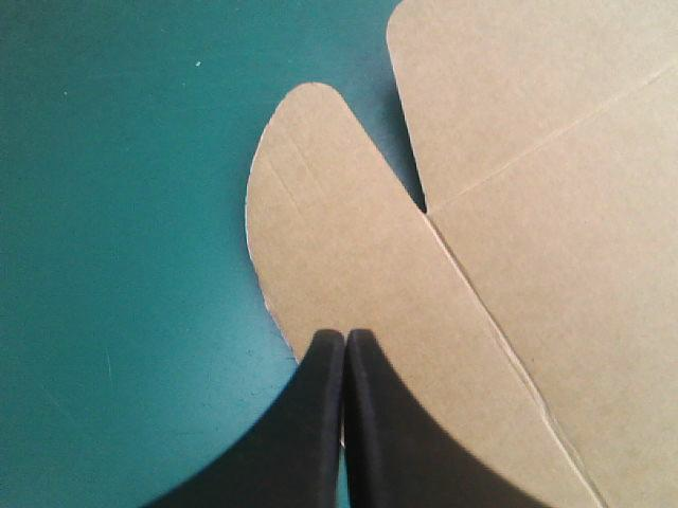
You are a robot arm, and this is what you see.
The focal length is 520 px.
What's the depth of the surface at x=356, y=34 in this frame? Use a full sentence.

The camera depth at the surface at x=356, y=34 is 301 millimeters.

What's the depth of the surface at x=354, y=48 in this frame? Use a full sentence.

The camera depth at the surface at x=354, y=48 is 300 millimeters.

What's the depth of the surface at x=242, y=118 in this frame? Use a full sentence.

The camera depth at the surface at x=242, y=118 is 302 millimeters.

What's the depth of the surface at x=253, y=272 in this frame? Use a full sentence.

The camera depth at the surface at x=253, y=272 is 285 millimeters.

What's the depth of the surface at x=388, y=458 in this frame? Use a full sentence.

The camera depth at the surface at x=388, y=458 is 70 millimeters.

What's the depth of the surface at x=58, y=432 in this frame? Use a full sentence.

The camera depth at the surface at x=58, y=432 is 277 millimeters.

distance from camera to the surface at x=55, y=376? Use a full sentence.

The surface at x=55, y=376 is at a depth of 283 millimeters.

